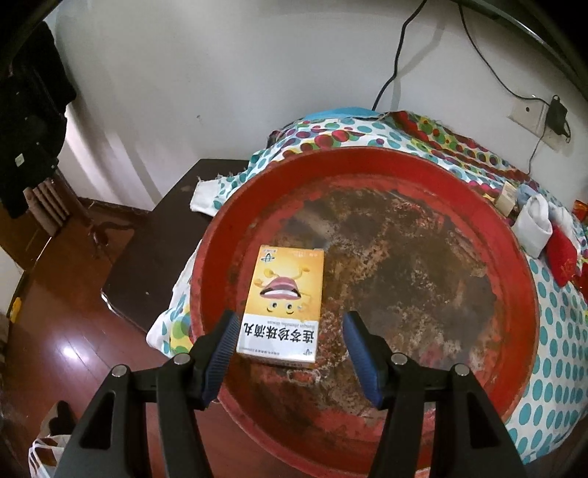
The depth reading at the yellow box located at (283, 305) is 14.6 cm.
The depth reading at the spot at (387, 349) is 7.9 cm.
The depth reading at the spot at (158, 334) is 30.0 cm.
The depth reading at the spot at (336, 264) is 19.6 cm.
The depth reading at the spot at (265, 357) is 12.7 cm.
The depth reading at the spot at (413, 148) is 29.7 cm.
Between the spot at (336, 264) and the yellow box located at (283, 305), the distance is 7.2 cm.
